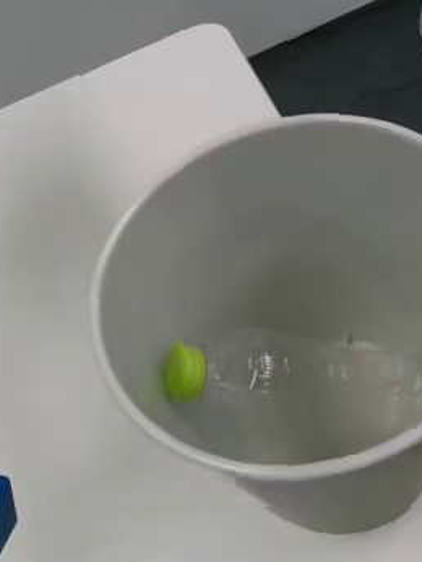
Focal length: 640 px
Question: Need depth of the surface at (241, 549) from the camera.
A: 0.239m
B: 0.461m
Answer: B

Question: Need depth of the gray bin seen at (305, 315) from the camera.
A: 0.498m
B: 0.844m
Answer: A

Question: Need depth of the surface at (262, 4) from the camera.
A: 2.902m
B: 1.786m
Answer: B

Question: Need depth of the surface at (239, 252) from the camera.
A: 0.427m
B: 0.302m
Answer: A

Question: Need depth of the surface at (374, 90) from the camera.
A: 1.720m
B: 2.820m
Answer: A

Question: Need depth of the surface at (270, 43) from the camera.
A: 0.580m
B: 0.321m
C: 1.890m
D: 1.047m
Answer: C

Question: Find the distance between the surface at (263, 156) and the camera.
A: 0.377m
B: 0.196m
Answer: A

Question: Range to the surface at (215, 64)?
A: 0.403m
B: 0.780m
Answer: B

